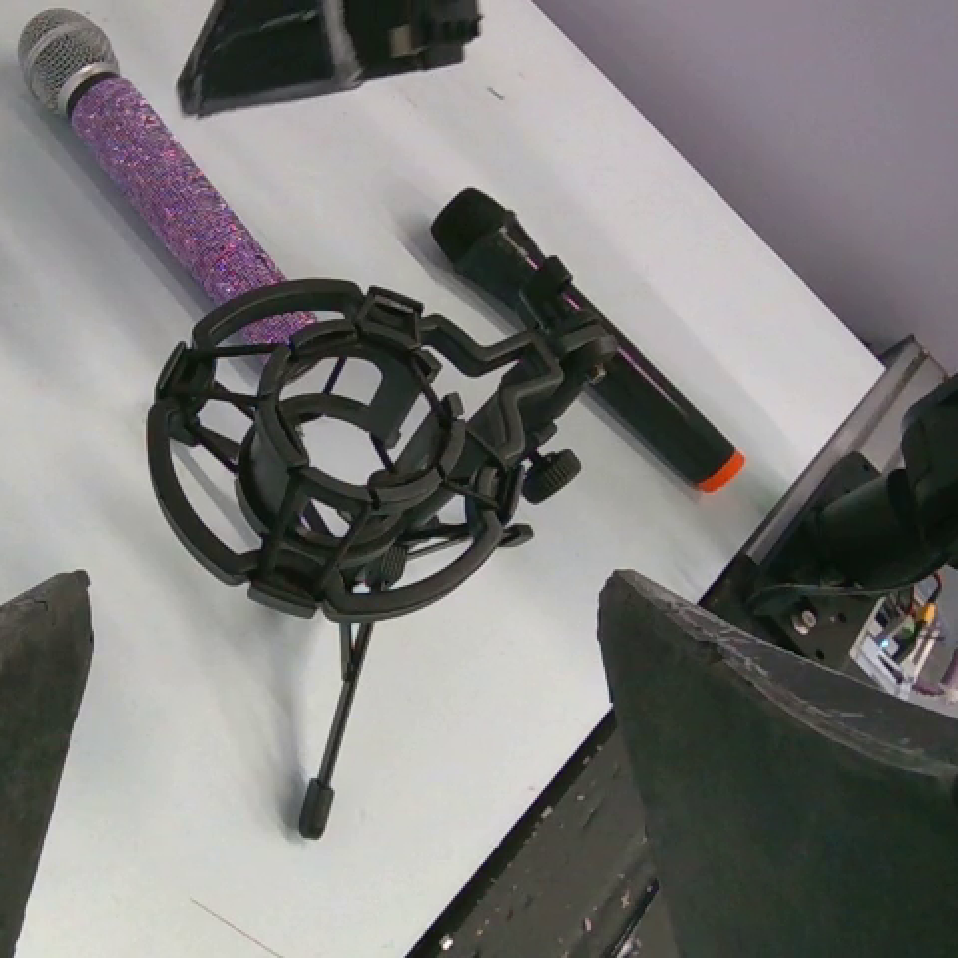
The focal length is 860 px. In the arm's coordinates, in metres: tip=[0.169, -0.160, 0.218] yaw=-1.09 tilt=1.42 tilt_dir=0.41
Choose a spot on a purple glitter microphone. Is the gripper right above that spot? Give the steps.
Purple glitter microphone: at (68, 60)
Going straight down, the gripper lands at: (127, 805)
Error right in the image ≈ -0.083 m
Error up in the image ≈ 0.351 m
Image right, in the arm's axes = (cos(yaw), sin(yaw)) = (cos(-1.09), sin(-1.09)) = (0.462, -0.887)
Image up, in the arm's axes = (-sin(yaw), cos(yaw)) = (0.887, 0.462)
Move = error right · image right + error up · image up = -0.083 · (0.462, -0.887) + 0.351 · (0.887, 0.462) = (0.273, 0.236) m
Target = tip + move = (0.169, -0.160) + (0.273, 0.236) = (0.442, 0.076) m
Distance to move = √(0.273² + 0.236²) = 0.361 m
Lined up (within 0.02 m)? 0.361 ≥ 0.02, so no
